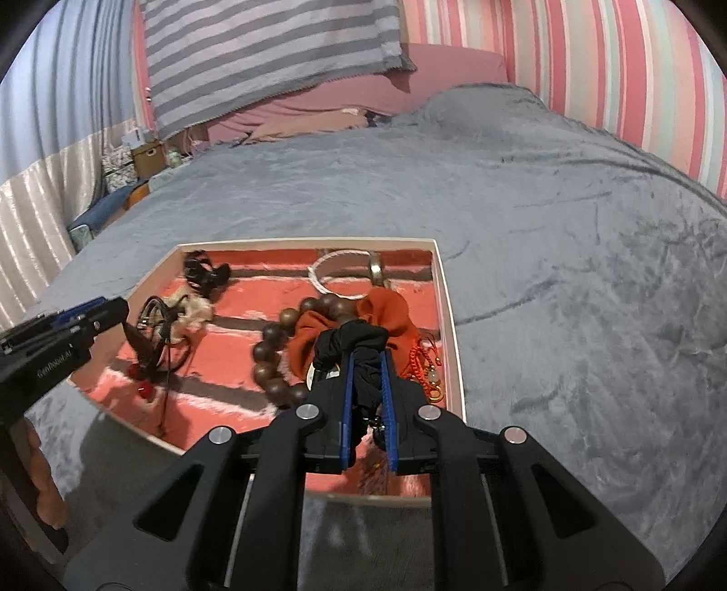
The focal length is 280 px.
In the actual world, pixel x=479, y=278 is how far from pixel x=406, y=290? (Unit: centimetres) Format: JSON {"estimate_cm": 7.8}
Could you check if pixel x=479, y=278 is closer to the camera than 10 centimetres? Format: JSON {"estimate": false}
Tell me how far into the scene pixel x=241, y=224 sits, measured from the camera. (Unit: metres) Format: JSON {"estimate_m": 0.430}
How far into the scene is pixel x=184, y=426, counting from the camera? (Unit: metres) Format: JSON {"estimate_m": 0.160}
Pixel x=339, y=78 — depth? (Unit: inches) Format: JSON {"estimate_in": 52.4}
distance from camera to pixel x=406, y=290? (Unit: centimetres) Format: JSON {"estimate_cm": 26.7}
